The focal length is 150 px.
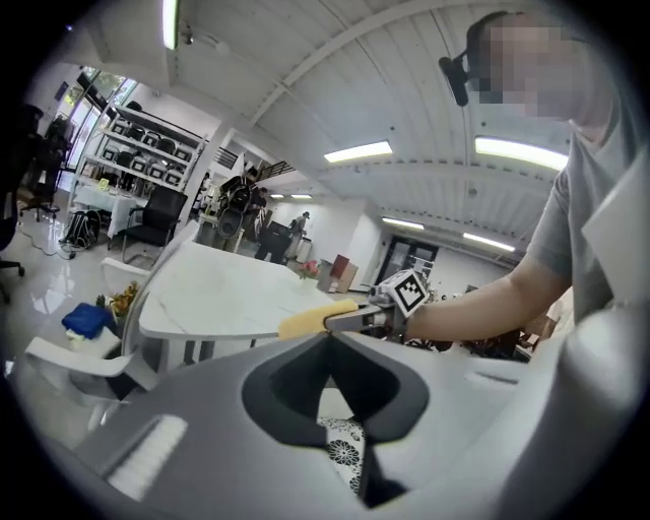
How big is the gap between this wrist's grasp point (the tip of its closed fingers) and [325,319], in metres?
0.165

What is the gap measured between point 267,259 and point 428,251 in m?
4.470

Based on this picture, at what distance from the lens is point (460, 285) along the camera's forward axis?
11.940 feet

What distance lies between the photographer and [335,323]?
0.255 metres

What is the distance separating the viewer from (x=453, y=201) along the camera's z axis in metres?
2.496

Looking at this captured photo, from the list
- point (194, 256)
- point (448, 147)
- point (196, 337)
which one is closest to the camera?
point (196, 337)

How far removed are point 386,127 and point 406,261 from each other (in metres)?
3.886

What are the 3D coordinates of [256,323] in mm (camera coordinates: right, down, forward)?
(-170, 157, 330)

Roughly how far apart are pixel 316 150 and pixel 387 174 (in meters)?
1.582

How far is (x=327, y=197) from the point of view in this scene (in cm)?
502.8

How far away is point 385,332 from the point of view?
0.874 feet

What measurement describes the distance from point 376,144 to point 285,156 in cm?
238.3

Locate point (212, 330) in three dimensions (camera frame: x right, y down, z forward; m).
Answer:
(-0.220, 0.139, 0.236)

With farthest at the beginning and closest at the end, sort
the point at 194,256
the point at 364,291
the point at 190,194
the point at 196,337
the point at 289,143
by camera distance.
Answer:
1. the point at 364,291
2. the point at 289,143
3. the point at 190,194
4. the point at 194,256
5. the point at 196,337

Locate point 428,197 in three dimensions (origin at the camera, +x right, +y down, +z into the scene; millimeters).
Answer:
(2165, -1309, 2855)

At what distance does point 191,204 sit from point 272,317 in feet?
10.829

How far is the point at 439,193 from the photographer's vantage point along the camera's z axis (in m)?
2.518

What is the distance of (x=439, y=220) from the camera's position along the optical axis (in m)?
3.431

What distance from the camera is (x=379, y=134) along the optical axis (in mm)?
1852

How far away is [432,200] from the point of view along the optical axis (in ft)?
9.462

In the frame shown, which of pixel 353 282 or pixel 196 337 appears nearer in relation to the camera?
pixel 196 337

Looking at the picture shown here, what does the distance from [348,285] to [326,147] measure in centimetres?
355.1

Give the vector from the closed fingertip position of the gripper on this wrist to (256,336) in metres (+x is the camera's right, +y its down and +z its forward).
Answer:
(-0.163, 0.118, 0.183)

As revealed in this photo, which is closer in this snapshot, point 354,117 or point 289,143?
point 354,117

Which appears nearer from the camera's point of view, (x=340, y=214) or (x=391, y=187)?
(x=391, y=187)

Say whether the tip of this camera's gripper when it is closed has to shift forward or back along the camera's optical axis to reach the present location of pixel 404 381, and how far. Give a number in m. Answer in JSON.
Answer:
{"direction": "back", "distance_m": 0.065}

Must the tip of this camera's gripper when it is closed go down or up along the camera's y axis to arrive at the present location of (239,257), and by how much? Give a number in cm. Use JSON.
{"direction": "up", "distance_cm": 5.6}
